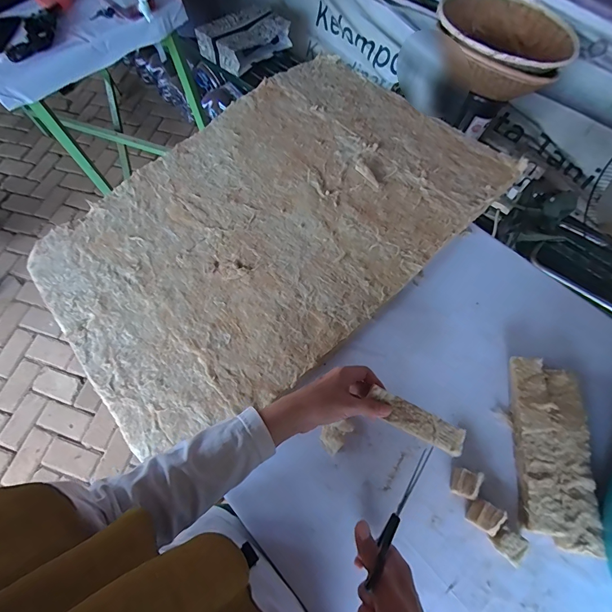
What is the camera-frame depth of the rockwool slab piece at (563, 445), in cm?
45.8
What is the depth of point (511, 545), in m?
0.41
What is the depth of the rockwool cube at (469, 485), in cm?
44.7
